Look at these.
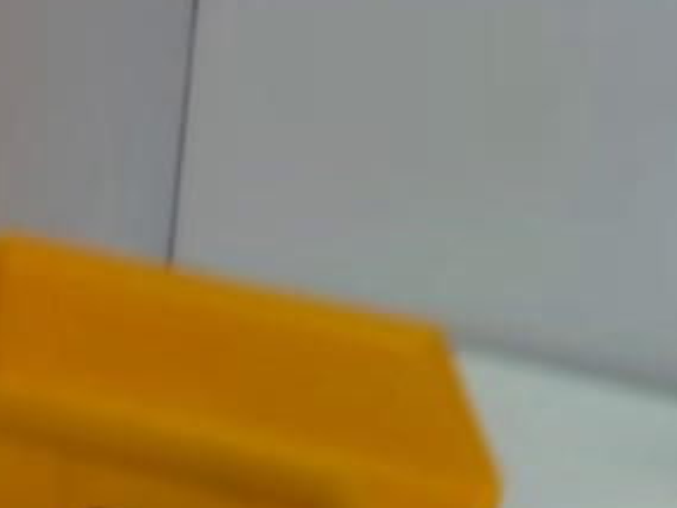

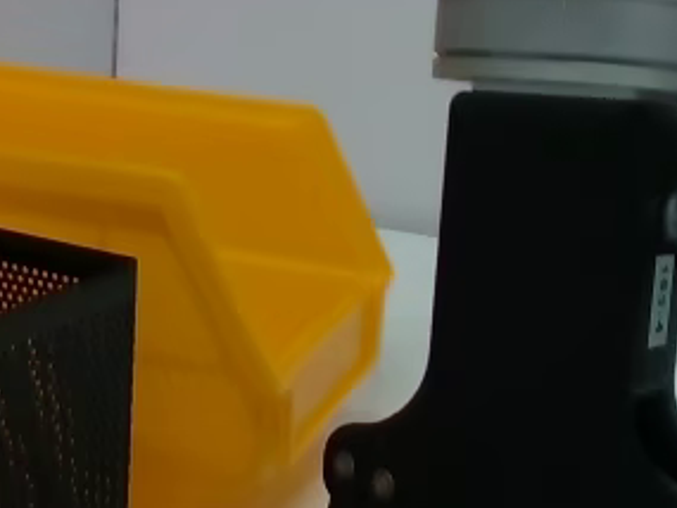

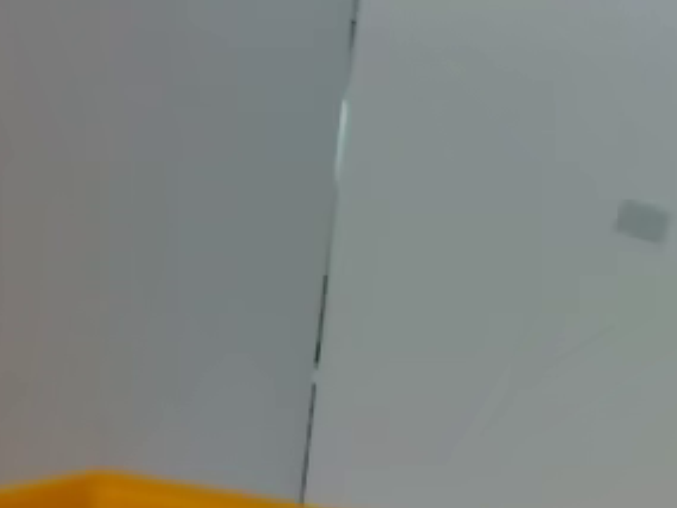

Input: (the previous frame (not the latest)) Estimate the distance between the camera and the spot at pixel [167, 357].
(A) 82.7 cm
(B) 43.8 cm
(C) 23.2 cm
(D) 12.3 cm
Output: B
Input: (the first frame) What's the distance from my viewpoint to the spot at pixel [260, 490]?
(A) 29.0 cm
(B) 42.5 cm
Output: B
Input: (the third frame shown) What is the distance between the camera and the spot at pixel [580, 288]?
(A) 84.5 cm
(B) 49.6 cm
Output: A
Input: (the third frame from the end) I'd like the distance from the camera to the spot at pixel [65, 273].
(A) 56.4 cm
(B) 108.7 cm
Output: A
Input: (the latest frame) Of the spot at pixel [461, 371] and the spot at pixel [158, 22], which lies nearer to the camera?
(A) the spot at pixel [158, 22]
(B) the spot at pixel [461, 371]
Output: A
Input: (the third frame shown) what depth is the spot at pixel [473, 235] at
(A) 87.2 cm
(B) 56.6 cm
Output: A
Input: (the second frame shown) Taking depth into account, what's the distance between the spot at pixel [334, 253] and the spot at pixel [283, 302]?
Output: 2.7 cm
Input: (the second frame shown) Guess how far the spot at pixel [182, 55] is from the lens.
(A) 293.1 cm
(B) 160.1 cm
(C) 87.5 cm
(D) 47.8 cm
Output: C
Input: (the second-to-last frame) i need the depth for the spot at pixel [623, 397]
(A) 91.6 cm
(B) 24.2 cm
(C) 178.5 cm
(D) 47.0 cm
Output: B
